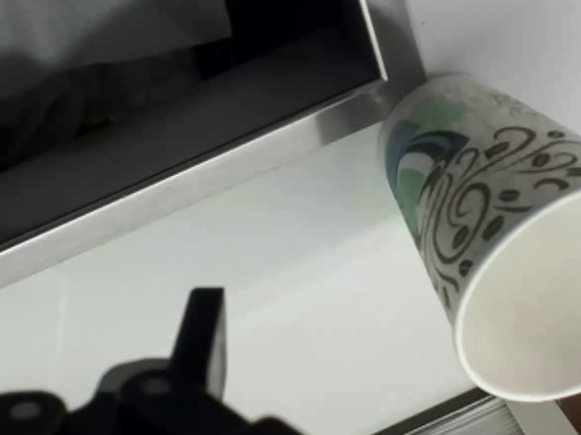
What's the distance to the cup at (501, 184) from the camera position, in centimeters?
Approximately 23.6 centimeters.
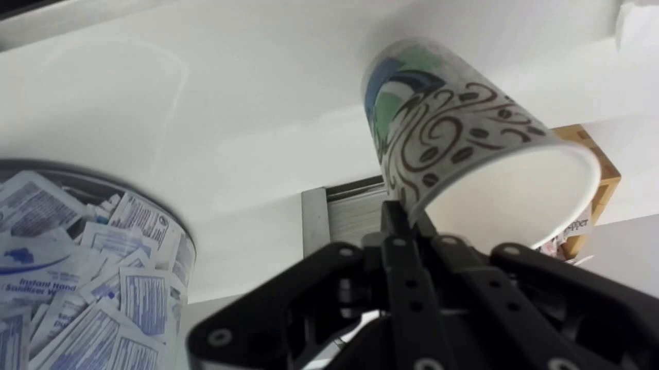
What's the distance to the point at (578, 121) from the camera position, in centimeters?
Approximately 31.1 centimeters.
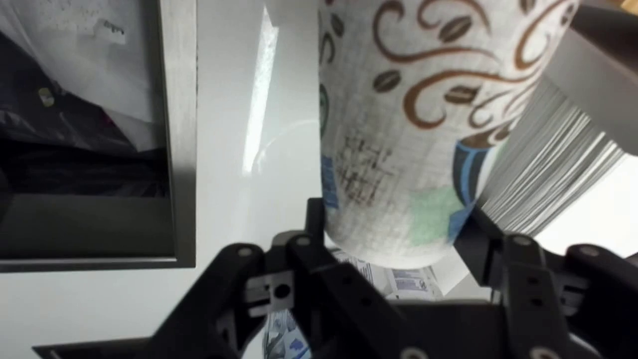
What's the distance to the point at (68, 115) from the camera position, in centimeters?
Approximately 43.5 centimeters.
